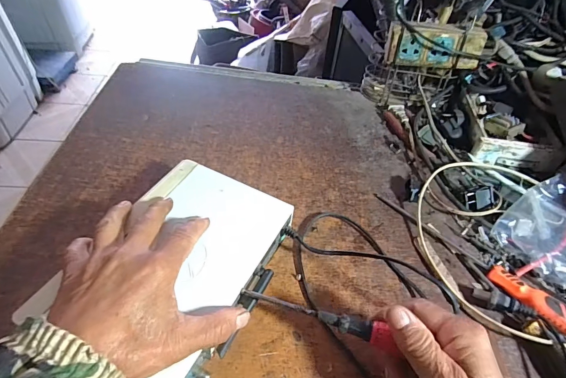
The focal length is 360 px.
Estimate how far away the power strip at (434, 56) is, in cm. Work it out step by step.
Edge pixels: (385, 42), (483, 48)
Real size ≈ 14.4 cm
Apparent size = sqrt((483 - 385)^2 + (48 - 42)^2) = 98 px
Distance = focal length * real size / apparent size = 360 * 14.4 / 98 = 52.9 cm
